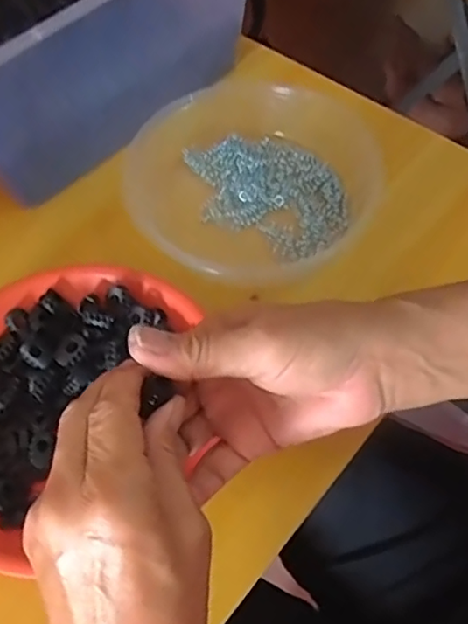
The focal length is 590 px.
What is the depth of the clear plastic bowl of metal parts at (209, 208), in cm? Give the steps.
Edge pixels: (122, 180), (381, 180)
True size ≈ 20.0 cm
Size in the image = 381 - 122 = 259 px
Distance = focal length * true size / size in the image = 590 * 20.0 / 259 = 45.6 cm
